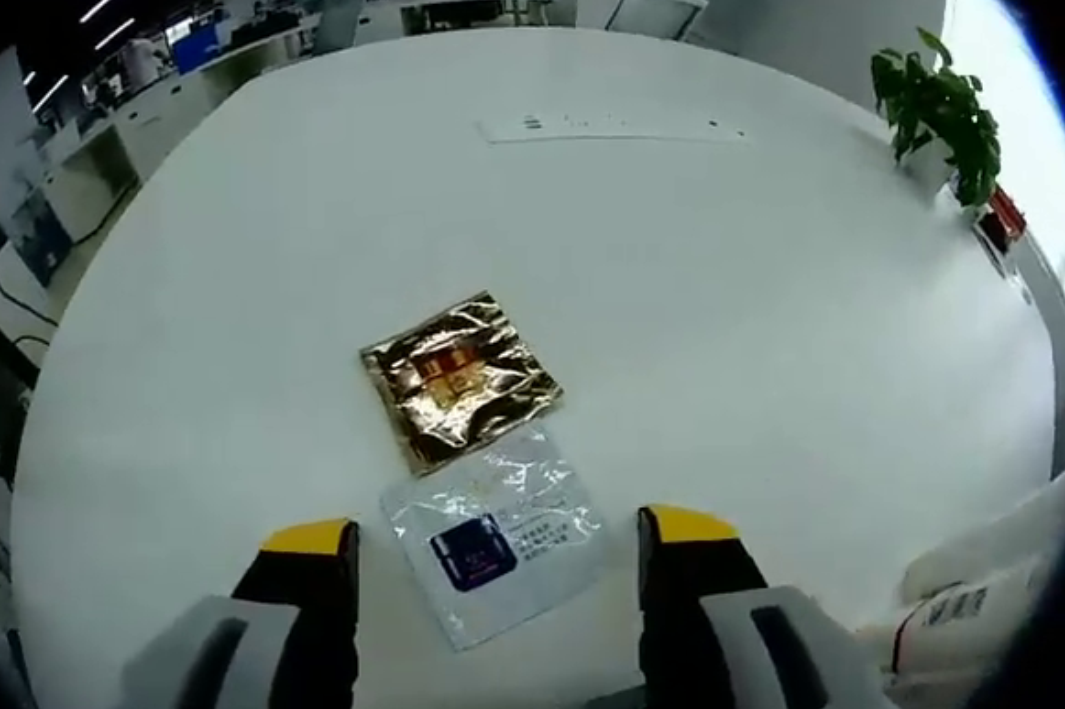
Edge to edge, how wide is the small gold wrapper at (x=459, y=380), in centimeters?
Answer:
6.3
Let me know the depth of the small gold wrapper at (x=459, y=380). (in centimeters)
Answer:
15.5
